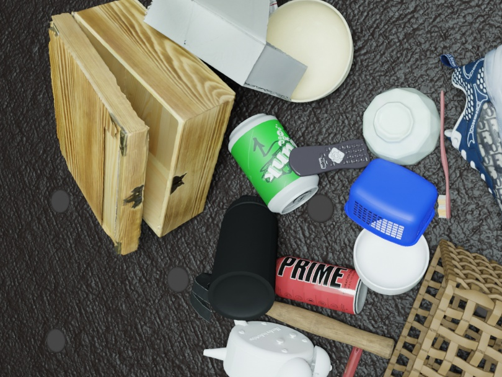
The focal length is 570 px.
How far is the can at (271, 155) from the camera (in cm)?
85.6
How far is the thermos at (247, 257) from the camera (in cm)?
81.7
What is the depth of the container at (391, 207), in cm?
78.7
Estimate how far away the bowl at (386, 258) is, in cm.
80.0
